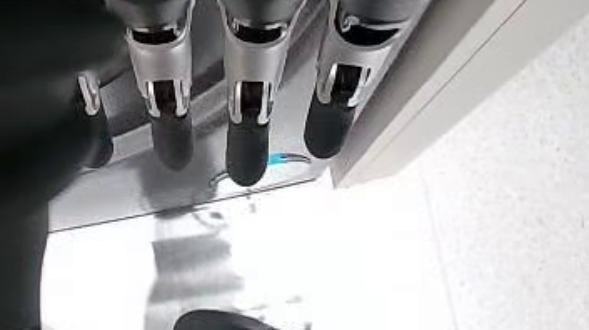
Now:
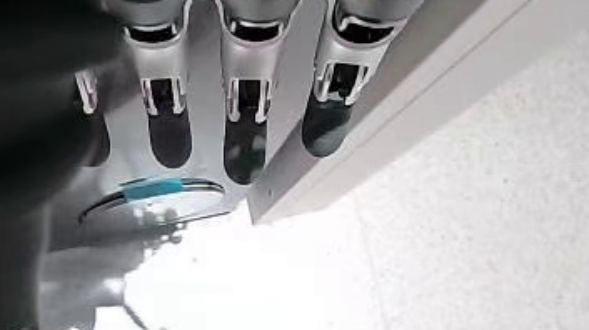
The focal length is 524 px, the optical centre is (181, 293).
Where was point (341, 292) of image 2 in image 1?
[404, 242]
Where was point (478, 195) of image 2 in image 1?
[531, 161]
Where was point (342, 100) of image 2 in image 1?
on the gripper
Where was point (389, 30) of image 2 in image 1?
on the gripper
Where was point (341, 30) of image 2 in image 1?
on the gripper
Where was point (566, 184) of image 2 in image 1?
out of view
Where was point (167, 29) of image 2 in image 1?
on the gripper
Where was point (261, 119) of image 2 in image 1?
on the gripper
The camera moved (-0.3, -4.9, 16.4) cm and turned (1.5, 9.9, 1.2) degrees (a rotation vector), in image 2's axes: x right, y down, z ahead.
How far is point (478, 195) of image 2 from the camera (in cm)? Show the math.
In image 1: (531, 161)
Lens distortion: small
Corrected for the turn = (531, 161) rotated by (-1.5, -9.9, -1.2) degrees = (409, 181)
Shift in x = 409 - 478 = -69 px
Pixels from centre = 409 - 181 = 228 px
Depth = (focal length * move right - pixels from centre * move ahead) / shift = (524 * (-0.3) - 228 * 16.4) / (-69) = (-157.2 - 3739.2) / (-69) = -3896.4 / (-69) = 56.5 cm
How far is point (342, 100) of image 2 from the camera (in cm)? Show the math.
In image 1: it moves with the camera, so can't triangulate
Estimated depth: about 15.7 cm
